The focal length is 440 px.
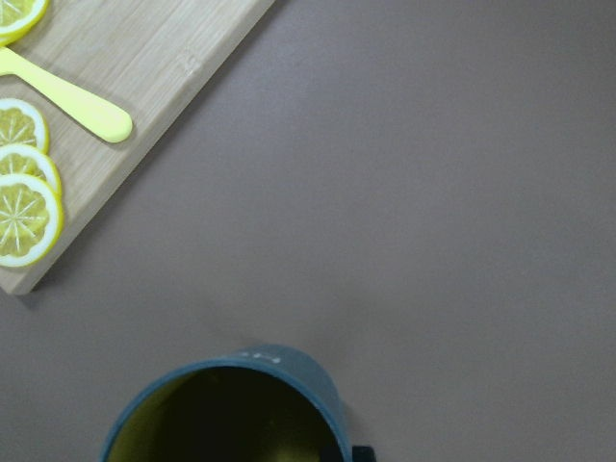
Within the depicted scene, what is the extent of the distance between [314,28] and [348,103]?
0.058 m

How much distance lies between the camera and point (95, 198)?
11.16 inches

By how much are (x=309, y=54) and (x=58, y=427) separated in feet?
0.950

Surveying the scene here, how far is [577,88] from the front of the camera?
0.892ft

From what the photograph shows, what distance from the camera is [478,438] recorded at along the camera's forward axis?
254mm

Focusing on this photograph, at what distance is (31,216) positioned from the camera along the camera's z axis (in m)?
0.274

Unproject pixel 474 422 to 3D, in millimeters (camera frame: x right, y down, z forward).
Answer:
(95, 110, 255)

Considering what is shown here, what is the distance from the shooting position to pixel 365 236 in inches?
10.83

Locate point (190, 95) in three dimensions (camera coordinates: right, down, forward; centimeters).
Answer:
(-7.8, -8.8, 29.2)

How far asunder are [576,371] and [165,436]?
223mm

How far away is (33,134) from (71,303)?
0.112 m

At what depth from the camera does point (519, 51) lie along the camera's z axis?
279 mm

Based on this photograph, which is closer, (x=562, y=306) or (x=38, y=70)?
(x=562, y=306)

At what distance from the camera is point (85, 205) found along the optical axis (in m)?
0.280

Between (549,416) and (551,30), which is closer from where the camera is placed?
(549,416)

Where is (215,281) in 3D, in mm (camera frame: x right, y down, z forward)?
(-60, 33, 282)

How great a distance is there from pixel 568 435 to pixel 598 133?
177 mm

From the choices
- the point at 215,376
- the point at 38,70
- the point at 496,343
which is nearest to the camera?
the point at 215,376

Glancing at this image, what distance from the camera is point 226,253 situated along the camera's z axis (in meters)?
0.283

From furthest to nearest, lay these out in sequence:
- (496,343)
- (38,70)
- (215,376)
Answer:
(38,70) → (496,343) → (215,376)

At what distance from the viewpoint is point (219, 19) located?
286 mm

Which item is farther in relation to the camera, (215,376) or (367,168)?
(367,168)
